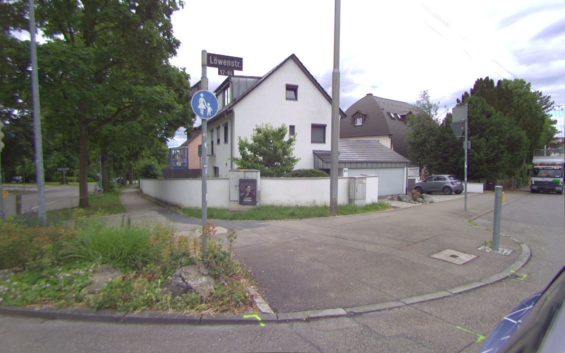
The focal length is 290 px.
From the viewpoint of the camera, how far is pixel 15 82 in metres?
8.96

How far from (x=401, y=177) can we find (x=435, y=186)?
101 inches

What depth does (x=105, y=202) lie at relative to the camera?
15.1 m

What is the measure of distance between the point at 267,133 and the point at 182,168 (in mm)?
25516

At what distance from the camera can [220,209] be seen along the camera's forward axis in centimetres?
1017

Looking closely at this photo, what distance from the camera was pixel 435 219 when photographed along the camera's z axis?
8.79m

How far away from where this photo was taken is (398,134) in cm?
3267

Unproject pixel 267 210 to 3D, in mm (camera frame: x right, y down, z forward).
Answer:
(-375, 1153, 9426)

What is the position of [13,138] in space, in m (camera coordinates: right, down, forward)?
(-27.34, -3.40, 30.16)

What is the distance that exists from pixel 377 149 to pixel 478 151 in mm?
9024

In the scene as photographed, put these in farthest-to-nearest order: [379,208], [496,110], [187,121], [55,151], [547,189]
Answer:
[55,151] > [496,110] > [547,189] > [187,121] > [379,208]

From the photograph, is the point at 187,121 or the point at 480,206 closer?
the point at 480,206

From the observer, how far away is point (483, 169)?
25651 millimetres

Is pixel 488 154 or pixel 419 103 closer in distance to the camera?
pixel 488 154

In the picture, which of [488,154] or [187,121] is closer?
[187,121]

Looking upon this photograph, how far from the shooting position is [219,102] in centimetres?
451

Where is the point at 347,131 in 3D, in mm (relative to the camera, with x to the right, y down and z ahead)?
(8729, -5113, 37195)

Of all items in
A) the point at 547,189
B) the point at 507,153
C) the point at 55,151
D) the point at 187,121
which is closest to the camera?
the point at 187,121

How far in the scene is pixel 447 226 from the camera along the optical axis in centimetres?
755

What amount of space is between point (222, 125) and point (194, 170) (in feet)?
55.7

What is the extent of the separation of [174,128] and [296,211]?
10142mm

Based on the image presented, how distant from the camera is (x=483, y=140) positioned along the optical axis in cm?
2481

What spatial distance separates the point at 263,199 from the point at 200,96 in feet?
22.4
